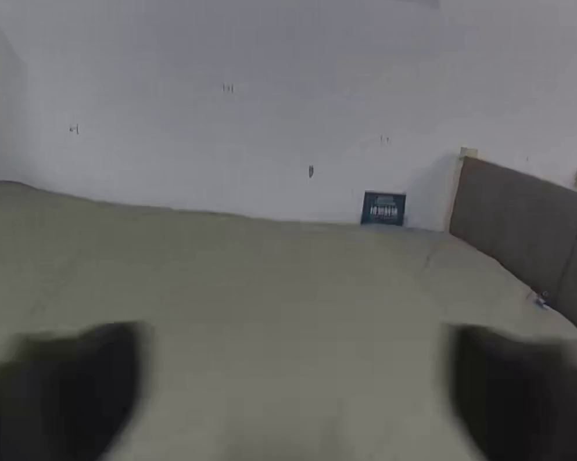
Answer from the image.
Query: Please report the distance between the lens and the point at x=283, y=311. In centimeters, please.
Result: 66.5 centimeters from the camera.
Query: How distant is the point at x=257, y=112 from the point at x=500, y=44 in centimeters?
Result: Looks like 108.3 centimeters.
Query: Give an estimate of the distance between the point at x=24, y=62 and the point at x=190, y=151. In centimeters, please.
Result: Approximately 89.2 centimeters.
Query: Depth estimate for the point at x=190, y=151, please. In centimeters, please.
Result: Close to 116.8 centimeters.
